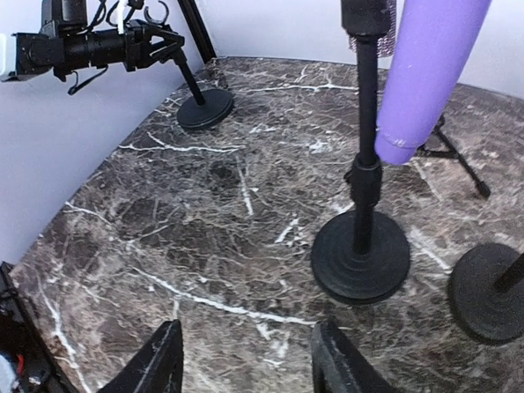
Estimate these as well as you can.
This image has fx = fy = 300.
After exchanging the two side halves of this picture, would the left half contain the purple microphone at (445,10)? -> Yes
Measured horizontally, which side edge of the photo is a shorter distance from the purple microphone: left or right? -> Right
